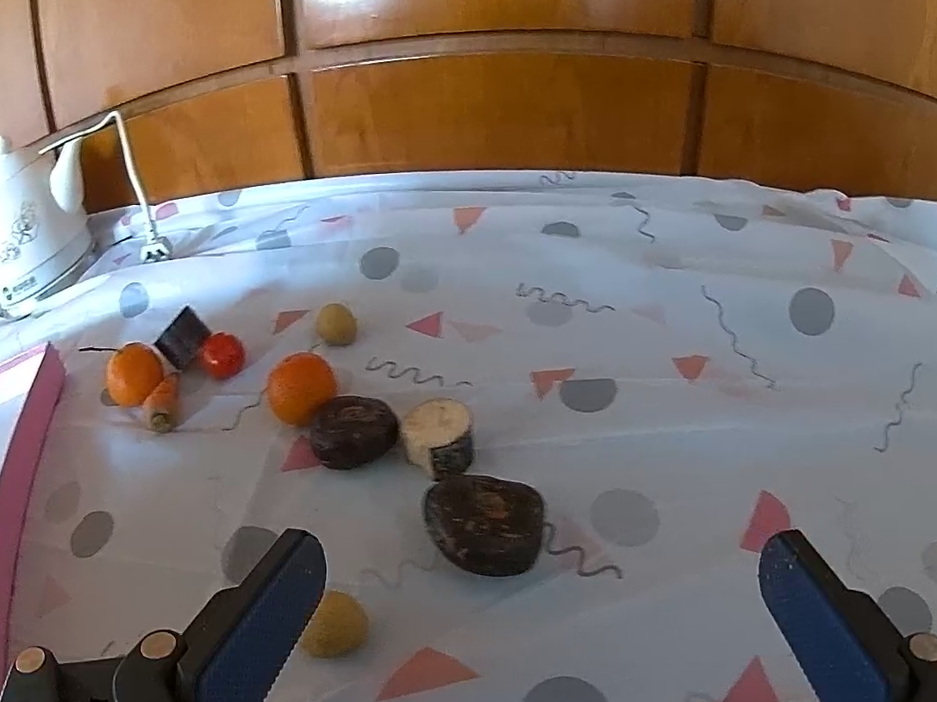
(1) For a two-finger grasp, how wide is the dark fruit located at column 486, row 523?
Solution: 4.6 centimeters.
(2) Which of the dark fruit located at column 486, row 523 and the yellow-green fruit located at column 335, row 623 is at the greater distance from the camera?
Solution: The dark fruit.
